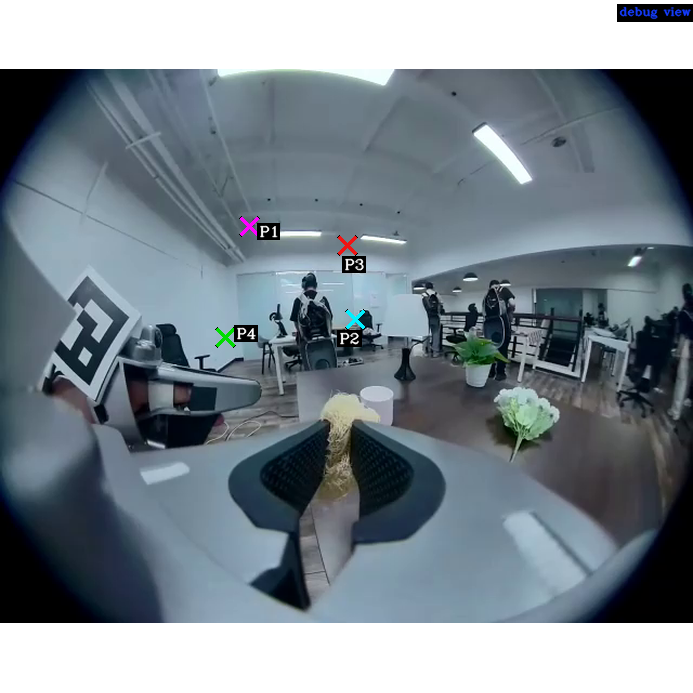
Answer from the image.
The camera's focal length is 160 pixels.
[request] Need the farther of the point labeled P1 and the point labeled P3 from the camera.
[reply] the point labeled P3
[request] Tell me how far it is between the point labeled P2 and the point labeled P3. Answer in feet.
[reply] 7.2 ft
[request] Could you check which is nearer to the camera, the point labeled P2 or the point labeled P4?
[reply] the point labeled P4
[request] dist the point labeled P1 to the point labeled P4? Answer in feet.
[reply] 9.2 ft
